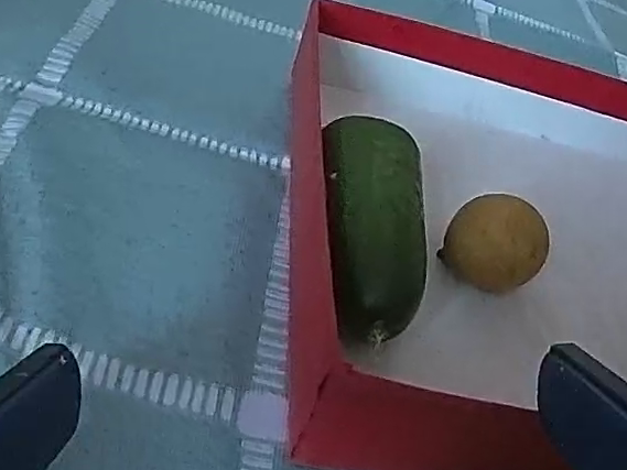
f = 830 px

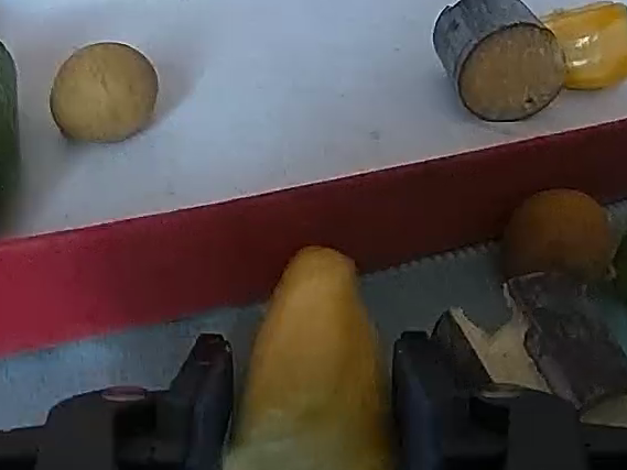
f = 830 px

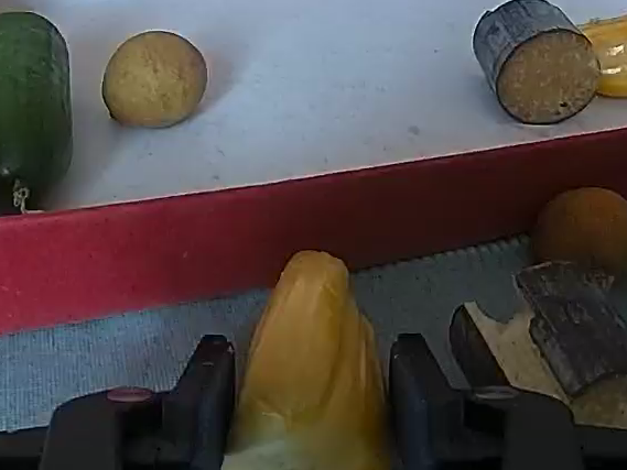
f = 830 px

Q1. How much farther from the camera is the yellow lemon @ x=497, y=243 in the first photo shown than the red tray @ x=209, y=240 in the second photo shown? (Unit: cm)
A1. 6.4 cm

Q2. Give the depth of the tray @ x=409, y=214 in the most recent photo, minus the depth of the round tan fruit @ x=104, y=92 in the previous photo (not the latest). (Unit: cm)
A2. -3.2 cm

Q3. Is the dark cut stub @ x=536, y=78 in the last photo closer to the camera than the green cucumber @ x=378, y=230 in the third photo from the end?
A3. no

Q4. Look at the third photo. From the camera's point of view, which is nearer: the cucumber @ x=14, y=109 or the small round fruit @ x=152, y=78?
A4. the cucumber

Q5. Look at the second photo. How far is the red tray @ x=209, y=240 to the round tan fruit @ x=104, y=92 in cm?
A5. around 7.6 cm

